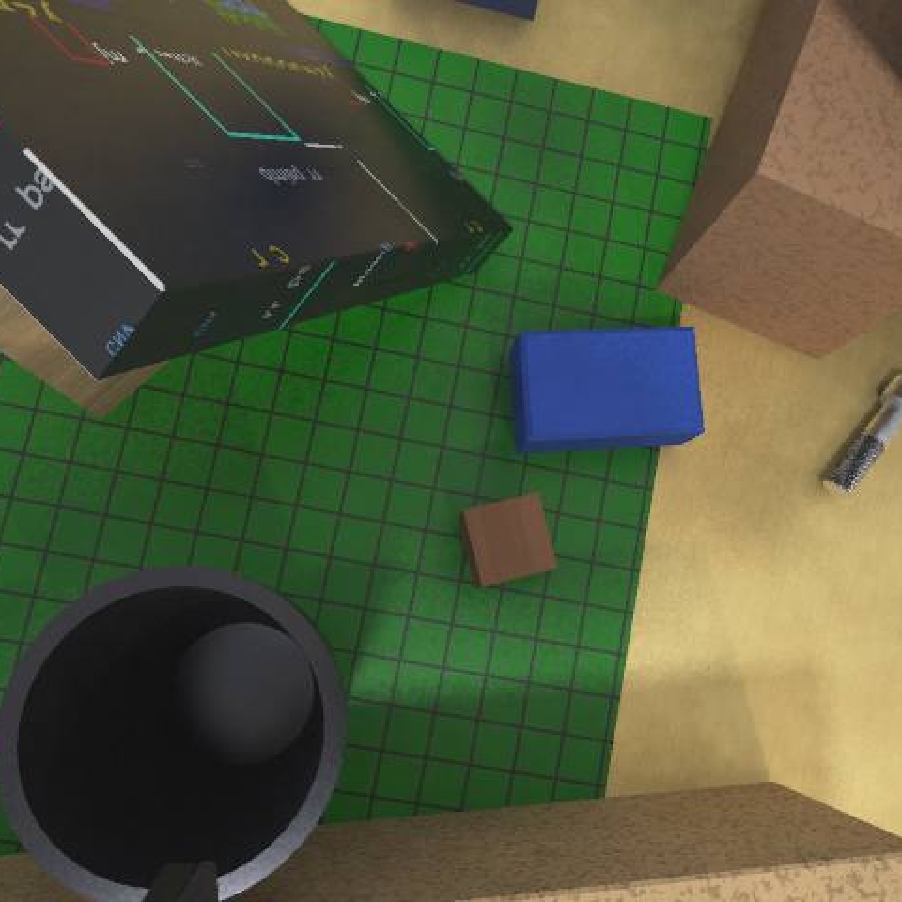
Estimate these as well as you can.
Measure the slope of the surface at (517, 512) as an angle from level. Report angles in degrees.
0°.
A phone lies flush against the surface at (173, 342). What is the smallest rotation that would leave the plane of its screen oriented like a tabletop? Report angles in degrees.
90°.
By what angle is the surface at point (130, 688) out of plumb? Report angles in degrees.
7°.
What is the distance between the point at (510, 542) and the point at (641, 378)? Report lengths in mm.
52mm.
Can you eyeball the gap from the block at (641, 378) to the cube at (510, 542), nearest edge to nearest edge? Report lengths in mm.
12mm.
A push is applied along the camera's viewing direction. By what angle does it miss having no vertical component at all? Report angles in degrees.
80°.
